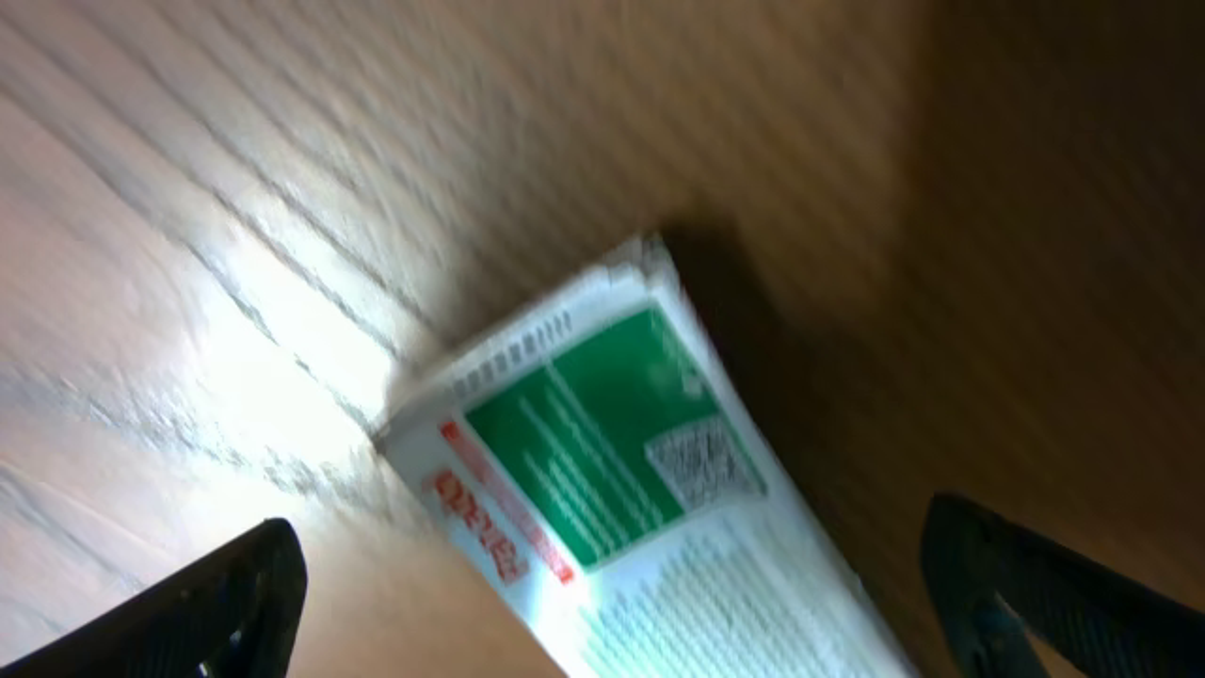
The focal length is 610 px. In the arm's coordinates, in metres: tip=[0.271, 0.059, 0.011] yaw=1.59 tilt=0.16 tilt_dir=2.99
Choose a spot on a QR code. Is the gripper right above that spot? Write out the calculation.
QR code: pixel (697, 458)
Spot straight below the gripper: (595, 555)
Gap right in the image ≈ 0.015 m
Gap up in the image ≈ 0.018 m
Image right, in the arm's axes = (cos(yaw), sin(yaw)) = (cos(1.59), sin(1.59)) = (-0.019, 1.000)
Image up, in the arm's axes = (-sin(yaw), cos(yaw)) = (-1.000, -0.019)
Move = gap right * image right + gap up * image up = 0.015 * (-0.019, 1.000) + 0.018 * (-1.000, -0.019) = (-0.018, 0.015) m
Target = tip + move = (0.271, 0.059) + (-0.018, 0.015) = (0.253, 0.074) m
Distance to move = sqrt((-0.018)^2 + 0.015^2) = 0.023 m
Lined up (within 0.02 m)? 0.023 >= 0.02, so no
